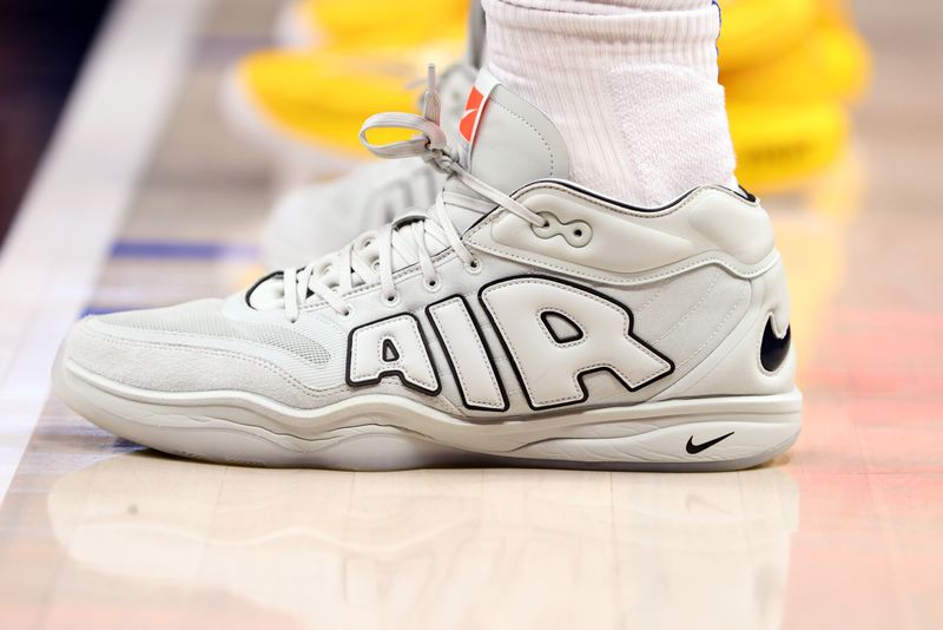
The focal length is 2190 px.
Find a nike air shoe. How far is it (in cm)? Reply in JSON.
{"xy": [473, 332], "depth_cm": 93.5}
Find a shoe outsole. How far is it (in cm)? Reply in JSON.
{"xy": [430, 430], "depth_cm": 95.1}
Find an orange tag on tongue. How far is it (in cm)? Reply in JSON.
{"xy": [472, 115], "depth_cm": 93.7}
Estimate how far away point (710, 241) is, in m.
0.922
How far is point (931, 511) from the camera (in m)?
0.940
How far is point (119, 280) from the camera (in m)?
1.255
